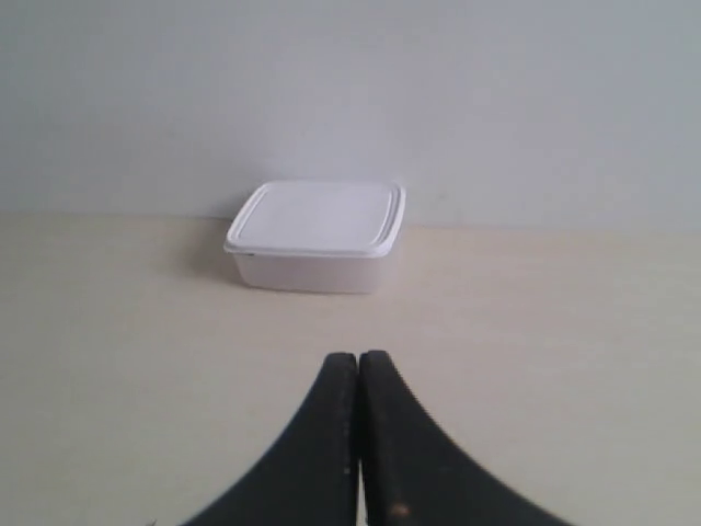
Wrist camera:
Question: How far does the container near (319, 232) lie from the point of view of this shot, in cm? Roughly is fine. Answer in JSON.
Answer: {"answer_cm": 57}

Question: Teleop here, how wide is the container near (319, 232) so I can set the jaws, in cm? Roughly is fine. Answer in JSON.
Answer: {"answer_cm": 19}

